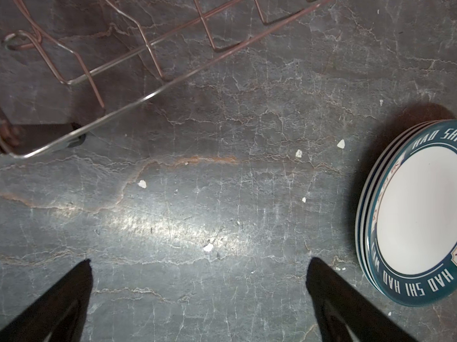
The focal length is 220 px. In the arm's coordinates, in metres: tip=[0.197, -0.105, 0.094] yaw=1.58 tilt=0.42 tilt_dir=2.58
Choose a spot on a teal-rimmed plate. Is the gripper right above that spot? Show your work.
Teal-rimmed plate: pixel (432, 212)
Where the gripper would land: (172, 201)
Error right in the image ≈ 0.287 m
Error up in the image ≈ -0.035 m
Image right, in the arm's axes = (cos(yaw), sin(yaw)) = (cos(1.58), sin(1.58)) = (-0.009, 1.000)
Image up, in the arm's axes = (-sin(yaw), cos(yaw)) = (-1.000, -0.009)
Move = error right × image right + error up × image up = 0.287 × (-0.009, 1.000) + (-0.035) × (-1.000, -0.009) = (0.032, 0.287) m
Goal = tip + move = (0.197, -0.105) + (0.032, 0.287) = (0.229, 0.182) m
Distance to move = √(0.032² + 0.287²) = 0.289 m
Lined up (within 0.02 m)? 0.289 ≥ 0.02, so no
